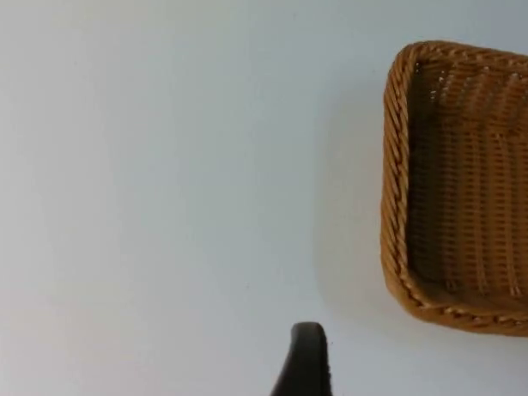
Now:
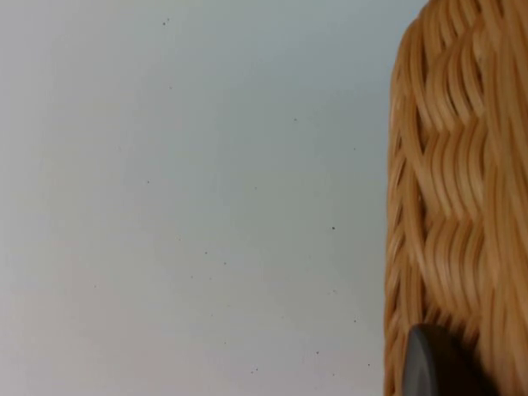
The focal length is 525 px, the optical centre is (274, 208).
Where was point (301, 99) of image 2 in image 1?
[379, 54]
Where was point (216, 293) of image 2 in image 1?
[318, 160]
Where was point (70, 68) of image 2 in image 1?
[240, 30]
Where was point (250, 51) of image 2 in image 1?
[347, 26]
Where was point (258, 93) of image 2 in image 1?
[351, 49]
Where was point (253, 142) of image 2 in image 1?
[346, 77]
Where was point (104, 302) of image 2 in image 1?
[251, 156]
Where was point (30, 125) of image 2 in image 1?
[217, 59]
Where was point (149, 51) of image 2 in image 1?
[285, 24]
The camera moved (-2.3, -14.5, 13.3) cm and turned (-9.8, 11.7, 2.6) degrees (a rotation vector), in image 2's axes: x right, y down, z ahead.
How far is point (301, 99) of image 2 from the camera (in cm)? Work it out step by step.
Same point in image 1: (379, 54)
Lens distortion: small
With the camera's turn undone = (379, 54) rotated by (9.8, -11.7, -2.6) degrees = (264, -48)
Disparity in y = -48 - 99 = -147 px
Pixels from centre = -48 - 208 = -256 px
Depth = (focal length * move down - pixels from centre * move ahead) / disparity = (525 * (-14.5) - (-256) * 13.3) / (-147) = (-7612.5 - (-3404.8)) / (-147) = -4207.7 / (-147) = 28.6 cm
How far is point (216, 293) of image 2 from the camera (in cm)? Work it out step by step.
Same point in image 1: (318, 160)
Lens distortion: small
With the camera's turn undone = (318, 160) rotated by (9.8, -11.7, -2.6) degrees = (205, 67)
Disparity in y = 67 - 293 = -226 px
Pixels from centre = 67 - 208 = -141 px
Depth = (focal length * move down - pixels from centre * move ahead) / disparity = (525 * (-14.5) - (-141) * 13.3) / (-226) = (-7612.5 - (-1875.3)) / (-226) = -5737.2 / (-226) = 25.4 cm
